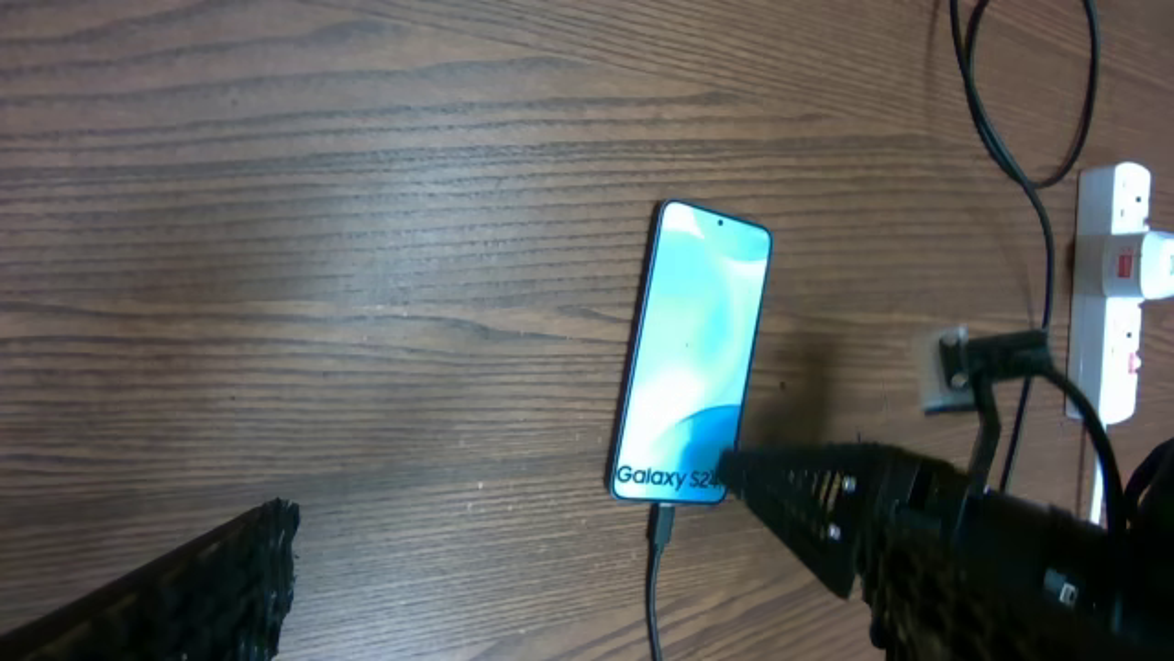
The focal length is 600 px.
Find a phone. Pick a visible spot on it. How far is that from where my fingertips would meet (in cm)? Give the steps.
Where the fingertips would meet: at (582, 543), depth ≈ 9.5 cm
Phone: at (686, 382), depth ≈ 31.8 cm
Ahead = object depth - fingertip depth = 31.8 - 9.5 = 22.3 cm
Right of the fingertips ≈ 5.3 cm
Down from the fingertips ≈ -0.7 cm
Total distance = √(ahead² + right² + down²) = √(22.3² + 5.3² + (-0.7)²) = 22.9 cm
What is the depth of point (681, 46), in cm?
31.1
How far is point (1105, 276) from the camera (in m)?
0.46
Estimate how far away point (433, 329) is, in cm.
26.7
